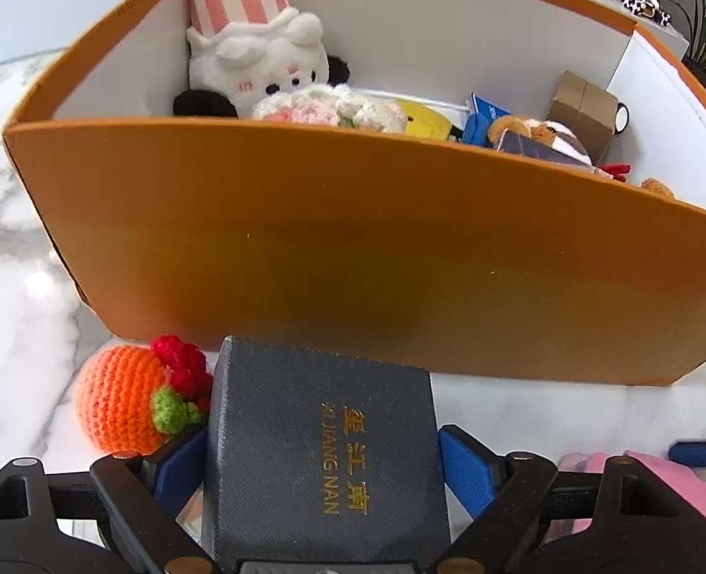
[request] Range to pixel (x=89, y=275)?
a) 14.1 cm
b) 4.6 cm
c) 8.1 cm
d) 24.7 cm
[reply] a
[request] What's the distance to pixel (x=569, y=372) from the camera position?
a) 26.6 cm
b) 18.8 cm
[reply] b
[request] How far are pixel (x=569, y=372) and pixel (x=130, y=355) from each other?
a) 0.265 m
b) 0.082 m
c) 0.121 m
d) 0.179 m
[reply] d
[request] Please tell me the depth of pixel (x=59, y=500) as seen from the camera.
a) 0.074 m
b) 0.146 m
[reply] a
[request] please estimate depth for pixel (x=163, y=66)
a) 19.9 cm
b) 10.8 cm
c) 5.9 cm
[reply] a
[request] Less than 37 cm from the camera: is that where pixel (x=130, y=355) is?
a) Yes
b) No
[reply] a
